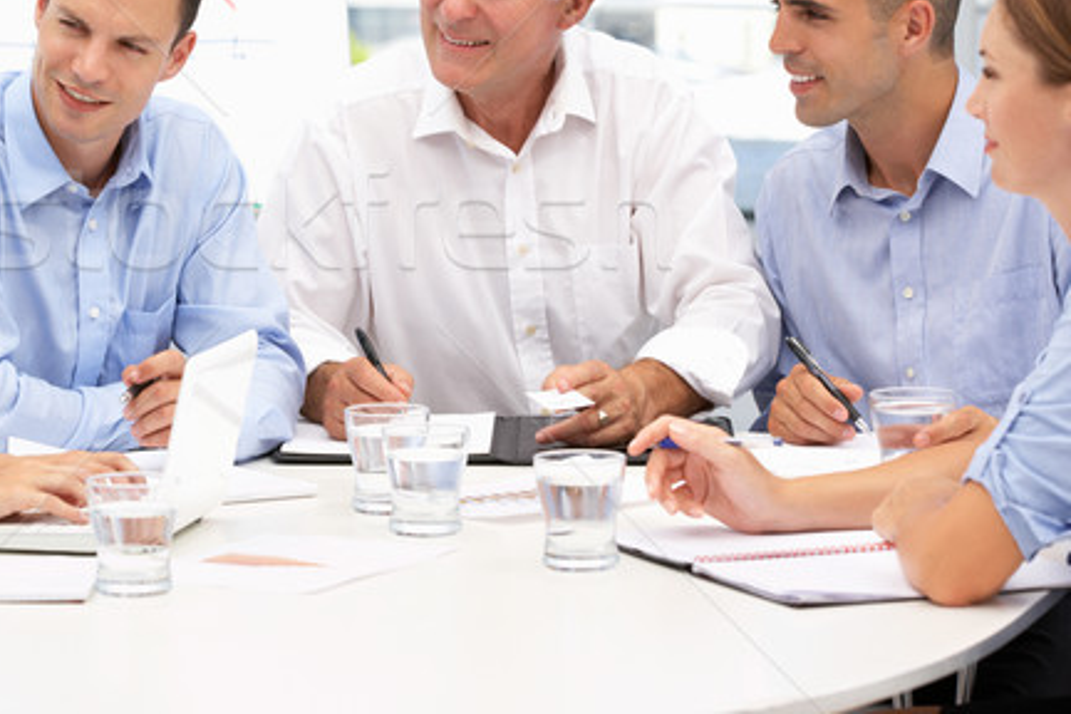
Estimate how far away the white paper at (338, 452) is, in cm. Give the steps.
Edge pixels: (282, 444), (492, 441)
Physical size ≈ 19.8 cm
Size in the image = √((492 − 282)² + (444 − 441)²) = 210 px
Focal length ≈ 3420 px
Distance = focal length × physical size ÷ size in the image = 3420 × 19.8 ÷ 210 = 322.5 cm
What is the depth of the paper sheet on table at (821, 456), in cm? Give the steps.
Edge pixels: (756, 459), (879, 451)
Physical size ≈ 11.1 cm
Size in the image = √((879 − 756)² + (459 − 451)²) = 123 px
Distance = focal length × physical size ÷ size in the image = 3420 × 11.1 ÷ 123 = 308.6 cm
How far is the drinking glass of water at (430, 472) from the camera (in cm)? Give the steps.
Edge pixels: (428, 420), (427, 537)
Physical size ≈ 9.6 cm
Size in the image = √((428 − 427)² + (537 − 420)²) = 117 px
Distance = focal length × physical size ÷ size in the image = 3420 × 9.6 ÷ 117 = 280.6 cm
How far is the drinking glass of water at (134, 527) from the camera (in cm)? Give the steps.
Edge pixels: (129, 471), (129, 597)
Physical size ≈ 9.6 cm
Size in the image = 597 − 471 = 126 px
Distance = focal length × physical size ÷ size in the image = 3420 × 9.6 ÷ 126 = 260.6 cm
